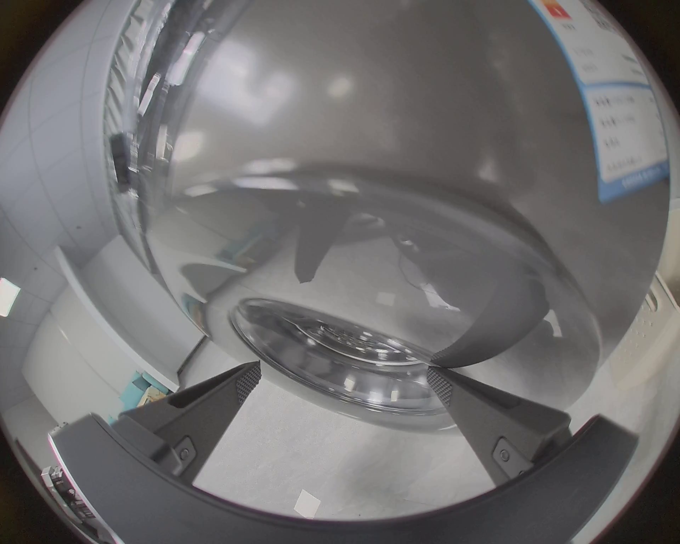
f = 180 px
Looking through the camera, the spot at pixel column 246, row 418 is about 0.292 m away.
